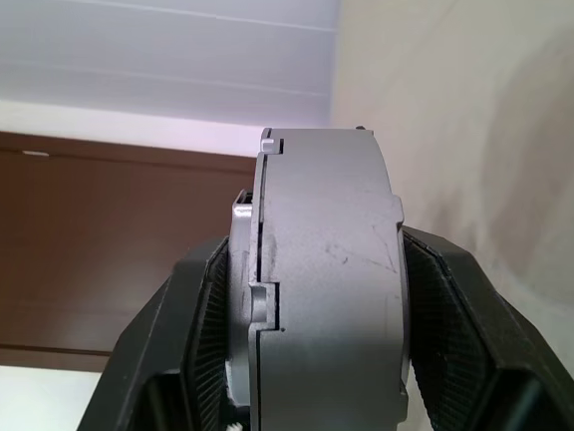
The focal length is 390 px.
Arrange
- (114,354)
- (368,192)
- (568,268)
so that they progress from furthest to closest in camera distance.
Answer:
(568,268)
(368,192)
(114,354)

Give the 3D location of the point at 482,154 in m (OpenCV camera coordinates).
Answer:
(0.099, -0.031, 0.201)

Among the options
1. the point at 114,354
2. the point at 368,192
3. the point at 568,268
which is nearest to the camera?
the point at 114,354

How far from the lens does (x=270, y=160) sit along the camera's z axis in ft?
0.318

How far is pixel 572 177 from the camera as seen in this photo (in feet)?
0.468

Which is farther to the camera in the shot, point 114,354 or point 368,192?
point 368,192

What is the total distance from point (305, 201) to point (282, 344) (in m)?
0.031

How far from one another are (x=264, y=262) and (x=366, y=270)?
0.065ft

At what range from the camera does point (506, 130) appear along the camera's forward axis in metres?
0.183

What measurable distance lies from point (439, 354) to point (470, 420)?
0.012 metres

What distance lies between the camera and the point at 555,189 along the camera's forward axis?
0.495 ft

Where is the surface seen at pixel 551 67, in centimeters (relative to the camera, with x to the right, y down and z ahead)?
(10.5, -5.9, 15.7)

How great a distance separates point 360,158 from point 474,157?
0.452 feet

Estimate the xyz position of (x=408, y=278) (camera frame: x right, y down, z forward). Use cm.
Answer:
(2.7, 1.4, 8.9)

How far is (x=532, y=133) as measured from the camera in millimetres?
166

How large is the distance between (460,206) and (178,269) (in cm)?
18.7

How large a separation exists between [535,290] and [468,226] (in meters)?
0.059

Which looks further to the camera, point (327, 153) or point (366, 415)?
point (327, 153)

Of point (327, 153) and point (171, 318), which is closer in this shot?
point (171, 318)

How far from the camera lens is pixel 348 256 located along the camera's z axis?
79mm

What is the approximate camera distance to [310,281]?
7.6 cm

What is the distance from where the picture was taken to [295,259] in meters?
0.078

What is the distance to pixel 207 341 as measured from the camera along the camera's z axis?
0.220 ft
